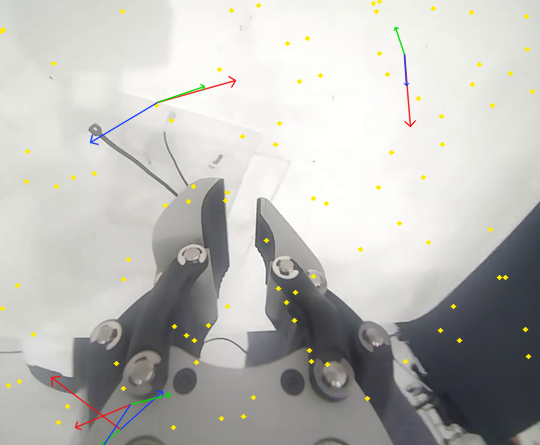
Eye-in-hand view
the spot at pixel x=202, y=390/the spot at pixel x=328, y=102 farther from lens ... the spot at pixel x=328, y=102
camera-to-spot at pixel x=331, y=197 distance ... 23.3 centimeters
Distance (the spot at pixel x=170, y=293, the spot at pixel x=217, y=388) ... 3.1 centimeters
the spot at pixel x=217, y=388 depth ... 5.6 centimeters
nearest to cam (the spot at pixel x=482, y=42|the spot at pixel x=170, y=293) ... the spot at pixel x=170, y=293
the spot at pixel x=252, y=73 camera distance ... 14.5 centimeters
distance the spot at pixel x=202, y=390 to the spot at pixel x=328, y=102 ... 17.9 centimeters
